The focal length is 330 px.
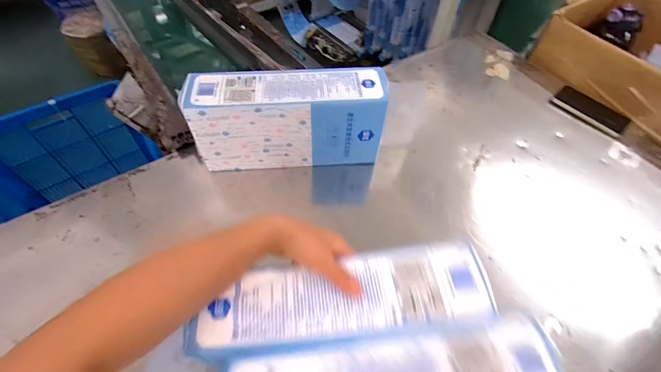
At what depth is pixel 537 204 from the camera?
66.5 centimetres

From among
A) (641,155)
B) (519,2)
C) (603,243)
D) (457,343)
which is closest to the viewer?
(457,343)

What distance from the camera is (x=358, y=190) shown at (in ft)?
2.39

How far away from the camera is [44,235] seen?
0.54m

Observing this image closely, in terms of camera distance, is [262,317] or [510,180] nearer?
[262,317]

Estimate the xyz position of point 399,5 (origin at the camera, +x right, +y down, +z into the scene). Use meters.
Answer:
(0.312, -0.809, 1.489)

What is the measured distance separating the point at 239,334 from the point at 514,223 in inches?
22.12

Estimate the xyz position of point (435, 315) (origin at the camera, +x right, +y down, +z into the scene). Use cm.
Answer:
(10.9, 13.4, 34.4)

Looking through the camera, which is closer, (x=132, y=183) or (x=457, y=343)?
(x=457, y=343)

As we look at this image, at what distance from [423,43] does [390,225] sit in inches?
40.91

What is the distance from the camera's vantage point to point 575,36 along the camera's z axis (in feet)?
2.55

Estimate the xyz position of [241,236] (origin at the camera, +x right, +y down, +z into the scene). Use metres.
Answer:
(-0.091, 0.051, 0.337)

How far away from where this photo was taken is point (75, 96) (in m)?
1.26

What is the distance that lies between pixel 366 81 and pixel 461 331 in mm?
396

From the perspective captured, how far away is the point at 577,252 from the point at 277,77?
0.62 meters

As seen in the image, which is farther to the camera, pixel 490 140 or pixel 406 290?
pixel 490 140

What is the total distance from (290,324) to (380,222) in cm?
47.0

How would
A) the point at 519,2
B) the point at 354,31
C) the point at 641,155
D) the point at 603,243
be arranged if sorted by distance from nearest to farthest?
the point at 603,243
the point at 641,155
the point at 519,2
the point at 354,31

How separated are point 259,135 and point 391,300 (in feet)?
1.15

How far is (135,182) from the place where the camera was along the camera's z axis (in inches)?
24.33

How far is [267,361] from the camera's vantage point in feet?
1.02

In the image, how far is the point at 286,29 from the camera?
224.8cm

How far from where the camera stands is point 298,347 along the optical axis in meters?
0.32
